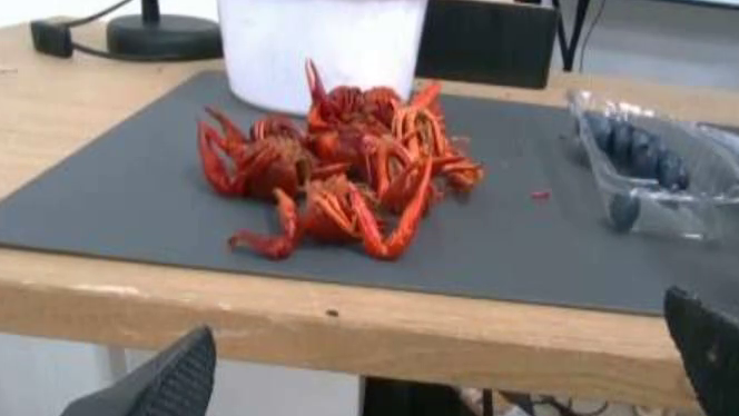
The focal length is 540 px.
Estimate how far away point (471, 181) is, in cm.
37.0
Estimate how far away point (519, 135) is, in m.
0.525
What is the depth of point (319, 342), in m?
0.255
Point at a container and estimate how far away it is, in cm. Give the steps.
Pixel: (356, 23)
Edges: (223, 43), (418, 44)
Size in pixels = sqrt((418 - 223)**2 + (44 - 43)**2) = 195 px
True size ~ 18.4 cm
Depth = focal length * true size / size in pixels = 540 * 18.4 / 195 = 51.0 cm
